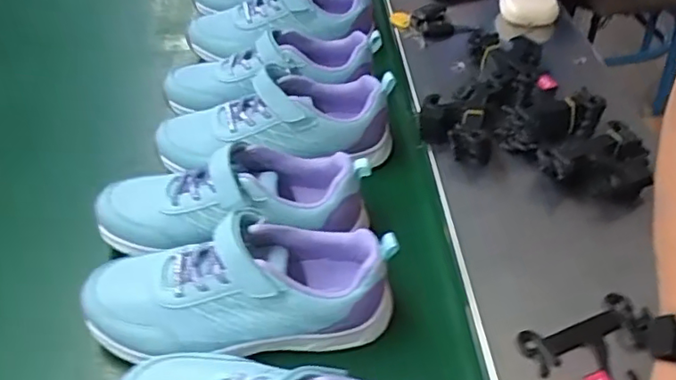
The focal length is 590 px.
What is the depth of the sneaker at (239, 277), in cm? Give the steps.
Edge pixels: (80, 293), (386, 275)
Actual size parallel to the image plane ≈ 23.4 cm
Size in the image = √((386 − 80)² + (293 − 275)²) = 307 px
Distance from the camera = focal length × actual size ÷ size in the image = 590 × 23.4 ÷ 307 = 45.0 cm
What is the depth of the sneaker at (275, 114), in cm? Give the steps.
Edge pixels: (158, 126), (388, 120)
Actual size parallel to the image plane ≈ 22.9 cm
Size in the image = √((388 − 158)² + (126 − 120)²) = 230 px
Distance from the camera = focal length × actual size ÷ size in the image = 590 × 22.9 ÷ 230 = 58.7 cm
